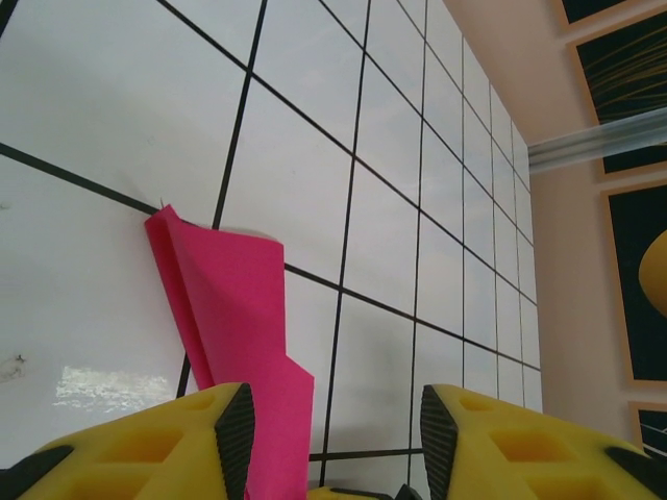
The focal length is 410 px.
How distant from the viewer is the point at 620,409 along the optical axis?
0.597 meters

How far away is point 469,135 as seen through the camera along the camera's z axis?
1.666 ft

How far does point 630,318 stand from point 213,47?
69.8 centimetres

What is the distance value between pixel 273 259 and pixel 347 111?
5.53 inches

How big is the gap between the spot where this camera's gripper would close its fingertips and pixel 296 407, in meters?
0.127

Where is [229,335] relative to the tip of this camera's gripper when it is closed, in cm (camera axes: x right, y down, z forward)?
(-4.8, 0.4, 9.5)

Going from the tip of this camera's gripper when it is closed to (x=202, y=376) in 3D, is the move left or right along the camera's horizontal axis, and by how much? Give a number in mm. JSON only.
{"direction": "left", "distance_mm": 58}

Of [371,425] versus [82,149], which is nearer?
[82,149]

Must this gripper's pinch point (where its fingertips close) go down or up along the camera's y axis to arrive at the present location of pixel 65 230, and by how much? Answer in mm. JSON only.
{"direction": "up", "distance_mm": 42}

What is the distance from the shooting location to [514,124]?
724 millimetres

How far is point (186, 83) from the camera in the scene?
0.197 meters

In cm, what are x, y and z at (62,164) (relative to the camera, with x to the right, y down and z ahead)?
(-9.9, -3.3, 15.1)

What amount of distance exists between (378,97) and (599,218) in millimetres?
560

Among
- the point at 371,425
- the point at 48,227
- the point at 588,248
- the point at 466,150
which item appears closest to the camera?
the point at 48,227

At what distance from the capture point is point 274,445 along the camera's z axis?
0.196 metres

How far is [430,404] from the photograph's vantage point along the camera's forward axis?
0.084 meters

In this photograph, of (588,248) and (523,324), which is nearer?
(523,324)

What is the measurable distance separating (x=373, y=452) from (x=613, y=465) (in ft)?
0.776

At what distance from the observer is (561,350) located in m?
0.663

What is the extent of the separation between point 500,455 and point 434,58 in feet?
1.531

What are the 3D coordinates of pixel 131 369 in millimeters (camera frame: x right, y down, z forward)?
(-78, 46, 160)

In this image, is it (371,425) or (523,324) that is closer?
(371,425)

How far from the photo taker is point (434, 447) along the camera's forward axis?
0.083m

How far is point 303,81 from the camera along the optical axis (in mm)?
267

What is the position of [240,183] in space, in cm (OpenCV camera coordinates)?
(-4.8, -3.6, 21.5)

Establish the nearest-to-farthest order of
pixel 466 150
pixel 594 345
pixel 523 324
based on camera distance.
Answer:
pixel 466 150, pixel 523 324, pixel 594 345

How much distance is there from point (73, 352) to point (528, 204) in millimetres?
715
